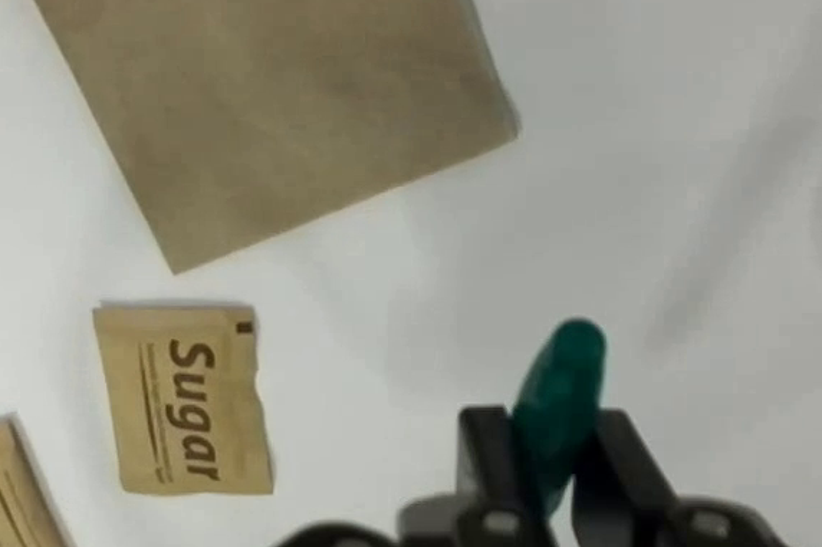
Which direction, left or right, in the image should the blue pen located at x=568, y=363 be carried to place it onto the Sugar packet located at x=184, y=398?
left
Using a heat-style depth colormap where near is light and far is dark, would the blue pen located at x=568, y=363 or the Sugar packet located at x=184, y=398 be the lighter patch? Answer the Sugar packet located at x=184, y=398 or the blue pen located at x=568, y=363.
the blue pen
After mirroring the image left-to-right, would the Sugar packet located at x=184, y=398 sit to the right or left of the blue pen located at x=568, y=363?
right
